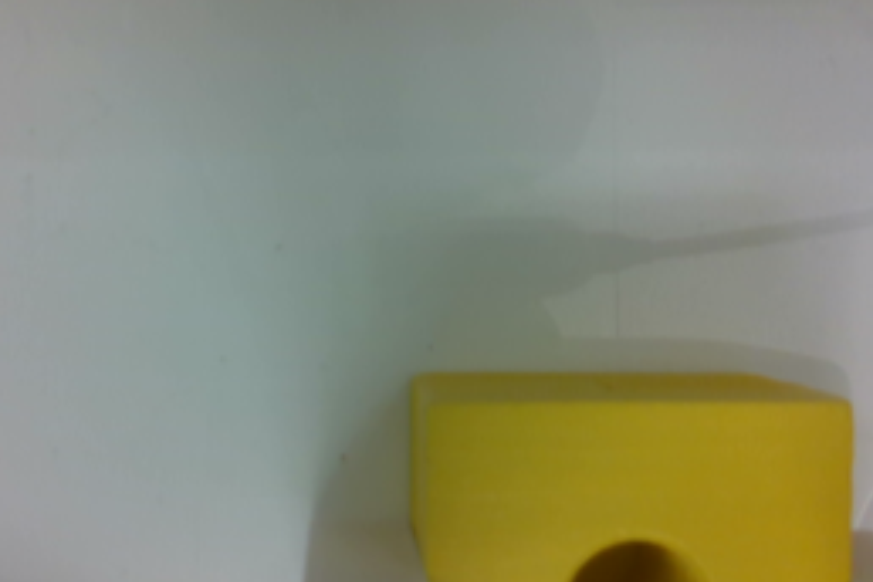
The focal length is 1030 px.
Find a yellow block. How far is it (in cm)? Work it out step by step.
Location: (620, 529)
Endpoints: (417, 531), (847, 531)
Span in the image = 847 − 417 = 430 px
True span ≈ 5.1 cm
Depth = focal length × true span ÷ span in the image = 1030 × 5.1 ÷ 430 = 12.2 cm
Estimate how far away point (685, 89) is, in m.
0.151
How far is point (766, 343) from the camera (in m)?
0.153
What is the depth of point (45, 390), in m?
0.151
